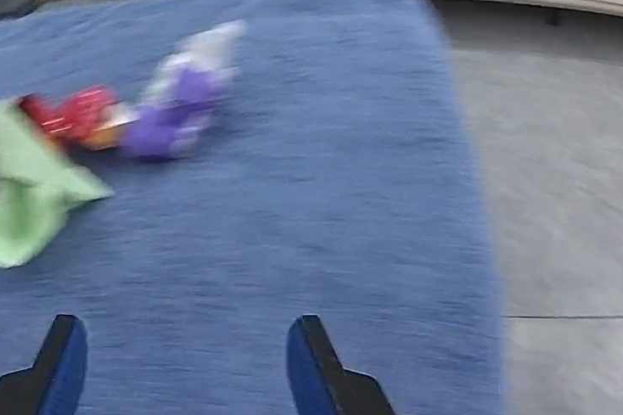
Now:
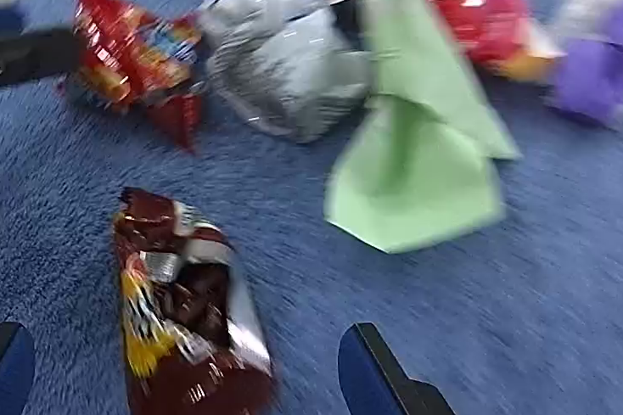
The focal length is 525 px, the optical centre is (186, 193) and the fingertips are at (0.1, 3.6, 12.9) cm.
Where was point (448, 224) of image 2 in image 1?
[39, 243]
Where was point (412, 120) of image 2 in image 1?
[22, 189]
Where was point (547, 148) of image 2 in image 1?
[135, 183]
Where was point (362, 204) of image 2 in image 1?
[5, 245]
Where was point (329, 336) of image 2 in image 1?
out of view
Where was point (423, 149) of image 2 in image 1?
[27, 204]
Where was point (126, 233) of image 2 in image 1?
out of view
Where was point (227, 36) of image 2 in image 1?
out of view
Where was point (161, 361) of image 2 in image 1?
out of view
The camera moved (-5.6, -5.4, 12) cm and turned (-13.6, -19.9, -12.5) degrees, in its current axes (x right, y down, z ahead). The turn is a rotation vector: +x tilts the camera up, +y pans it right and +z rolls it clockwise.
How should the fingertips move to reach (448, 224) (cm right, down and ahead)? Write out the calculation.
Same point in image 1: (39, 243)
Lens distortion: too large to triangulate
Depth by eye ≈ 13.7 cm
Right of the camera ≈ 7.5 cm
Down from the camera ≈ 0.9 cm
From the fingertips = (right, down, depth) − fingertips = (7.5, 0.9, 13.7) − (0.1, 3.6, 12.9) = (7.4, -2.7, 0.8) cm
Between the fingers? no
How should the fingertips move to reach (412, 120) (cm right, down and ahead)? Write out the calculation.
Same point in image 1: (22, 189)
Lens distortion: too large to triangulate
Depth by eye ≈ 15.3 cm
Right of the camera ≈ 7.1 cm
Down from the camera ≈ -2.3 cm
From the fingertips = (right, down, depth) − fingertips = (7.1, -2.3, 15.3) − (0.1, 3.6, 12.9) = (7.0, -5.9, 2.4) cm
Between the fingers? no
